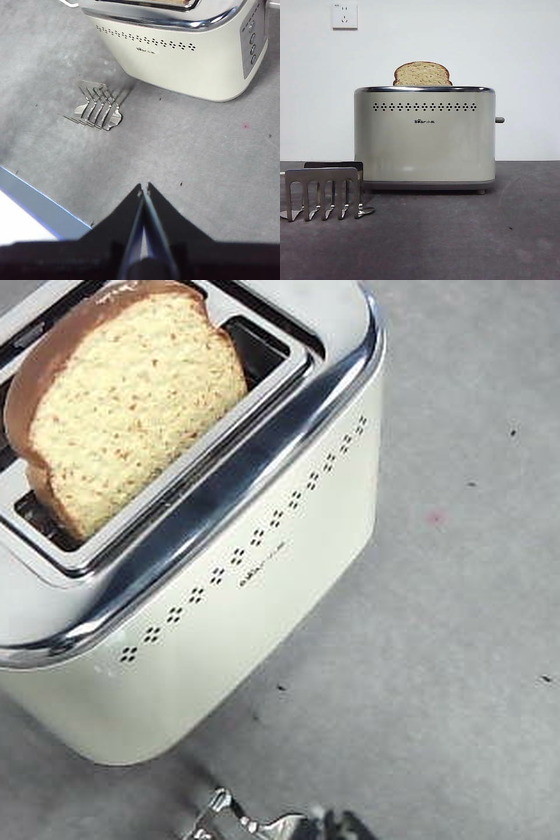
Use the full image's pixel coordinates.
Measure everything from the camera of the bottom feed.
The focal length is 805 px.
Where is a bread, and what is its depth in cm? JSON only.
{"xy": [130, 398], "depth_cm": 33.6}
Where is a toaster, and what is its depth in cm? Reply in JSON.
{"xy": [136, 515], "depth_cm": 34.5}
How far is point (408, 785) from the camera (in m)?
0.484
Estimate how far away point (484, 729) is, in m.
0.496
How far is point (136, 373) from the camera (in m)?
0.332
